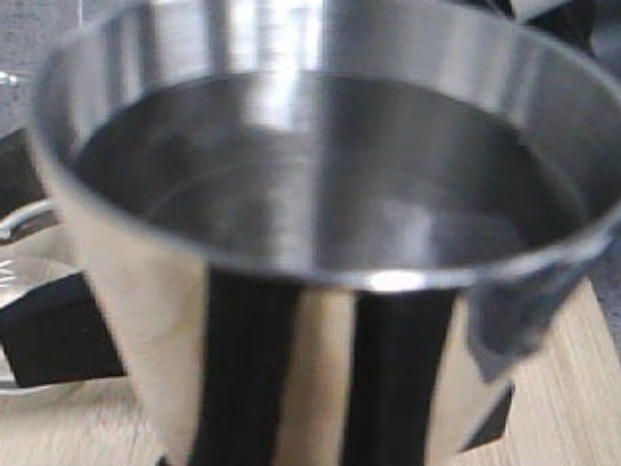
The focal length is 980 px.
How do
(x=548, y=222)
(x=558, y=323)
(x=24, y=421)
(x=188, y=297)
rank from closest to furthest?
(x=188, y=297) < (x=548, y=222) < (x=24, y=421) < (x=558, y=323)

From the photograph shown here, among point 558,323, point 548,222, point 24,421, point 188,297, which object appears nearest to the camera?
point 188,297

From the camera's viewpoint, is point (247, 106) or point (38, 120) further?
point (247, 106)

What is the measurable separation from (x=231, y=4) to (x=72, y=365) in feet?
0.426

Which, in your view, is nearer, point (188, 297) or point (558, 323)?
point (188, 297)

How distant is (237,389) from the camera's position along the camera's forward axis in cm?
7.7

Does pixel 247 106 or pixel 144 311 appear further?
pixel 247 106

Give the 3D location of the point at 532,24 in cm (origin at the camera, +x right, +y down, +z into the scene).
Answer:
(4.9, -4.6, 22.1)

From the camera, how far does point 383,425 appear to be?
0.260ft

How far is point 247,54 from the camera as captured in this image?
10.7 cm

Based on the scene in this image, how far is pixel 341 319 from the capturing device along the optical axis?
6.9 cm

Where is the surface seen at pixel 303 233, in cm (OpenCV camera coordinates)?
(-0.1, 0.0, 10.9)

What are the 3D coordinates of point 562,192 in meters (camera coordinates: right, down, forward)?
(0.025, -0.004, 0.099)

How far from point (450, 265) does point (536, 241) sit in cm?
1.9

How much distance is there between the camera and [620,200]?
3.47 inches

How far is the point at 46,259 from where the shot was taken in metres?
0.266

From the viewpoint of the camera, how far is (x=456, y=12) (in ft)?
0.341

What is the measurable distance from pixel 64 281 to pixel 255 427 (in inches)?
5.45

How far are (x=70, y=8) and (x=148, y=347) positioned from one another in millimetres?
399

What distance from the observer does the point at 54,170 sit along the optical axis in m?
0.079

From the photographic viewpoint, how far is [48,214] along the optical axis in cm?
23.4

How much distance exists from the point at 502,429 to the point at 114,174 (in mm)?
163
